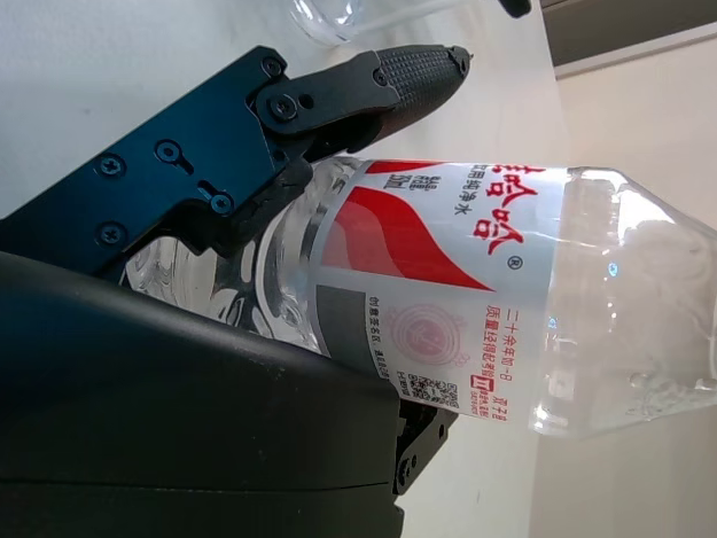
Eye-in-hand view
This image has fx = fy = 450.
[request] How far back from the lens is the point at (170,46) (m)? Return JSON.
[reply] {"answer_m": 0.169}
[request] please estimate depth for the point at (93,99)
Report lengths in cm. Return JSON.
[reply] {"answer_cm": 14.7}
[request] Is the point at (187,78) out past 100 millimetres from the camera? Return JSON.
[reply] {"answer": true}
